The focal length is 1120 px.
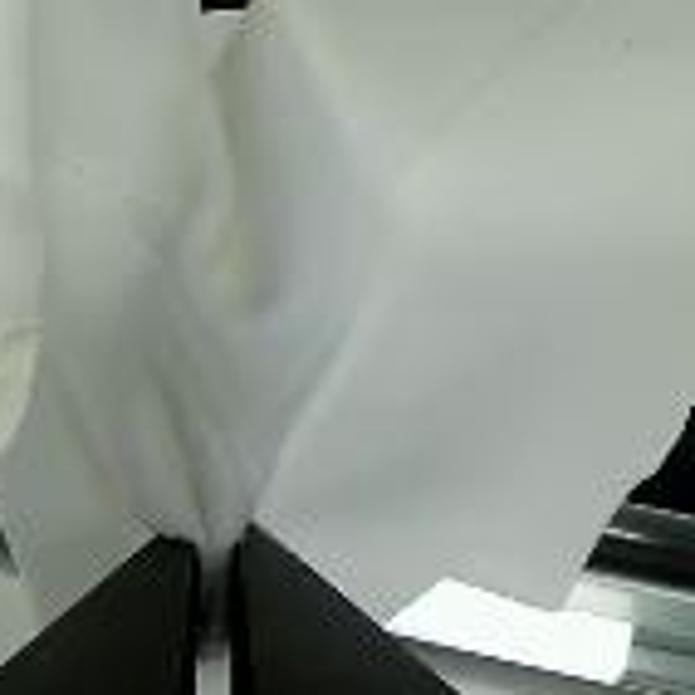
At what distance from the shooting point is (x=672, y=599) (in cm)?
36.2

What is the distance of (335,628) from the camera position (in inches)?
6.19

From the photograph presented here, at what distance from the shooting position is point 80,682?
128 mm

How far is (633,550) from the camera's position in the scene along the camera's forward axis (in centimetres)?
35.8

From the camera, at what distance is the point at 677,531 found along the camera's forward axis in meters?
0.355

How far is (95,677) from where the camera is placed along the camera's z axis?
12.9 cm

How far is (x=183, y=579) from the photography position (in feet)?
0.542

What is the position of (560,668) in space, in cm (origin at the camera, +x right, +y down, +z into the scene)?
(6.9, 10.5, 37.2)

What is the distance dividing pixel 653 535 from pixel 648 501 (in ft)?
0.038

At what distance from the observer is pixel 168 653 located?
0.460ft

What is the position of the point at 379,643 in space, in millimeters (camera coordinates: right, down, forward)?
(4, 41, 156)

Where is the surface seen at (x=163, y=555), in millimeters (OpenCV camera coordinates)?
(-29, 34, 178)

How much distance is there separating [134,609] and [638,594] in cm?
24.6

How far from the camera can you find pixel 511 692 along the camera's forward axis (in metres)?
0.374
